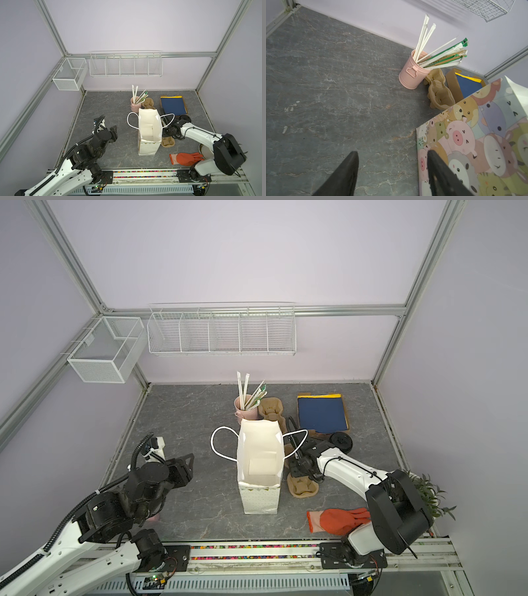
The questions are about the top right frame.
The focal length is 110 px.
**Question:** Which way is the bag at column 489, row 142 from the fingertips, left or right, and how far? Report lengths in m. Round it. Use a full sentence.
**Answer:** The TCP must translate sideways to align with the bag at column 489, row 142, by 0.16 m to the right.

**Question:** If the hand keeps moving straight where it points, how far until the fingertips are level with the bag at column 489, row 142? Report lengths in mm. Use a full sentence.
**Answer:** Along the gripper's pointing direction, the bag at column 489, row 142 lies ahead of the fingertips by 66 mm.

